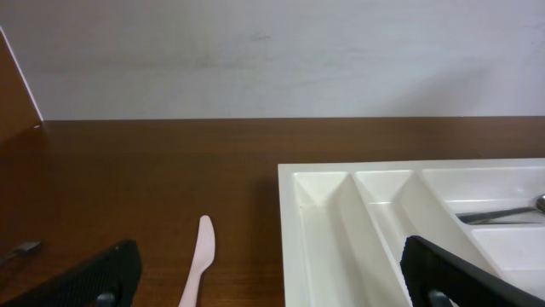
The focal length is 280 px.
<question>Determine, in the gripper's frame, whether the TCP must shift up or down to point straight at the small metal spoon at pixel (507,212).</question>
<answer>down</answer>
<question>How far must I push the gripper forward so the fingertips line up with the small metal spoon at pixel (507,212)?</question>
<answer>about 21.3 cm</answer>
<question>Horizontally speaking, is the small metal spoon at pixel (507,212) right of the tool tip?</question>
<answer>yes</answer>
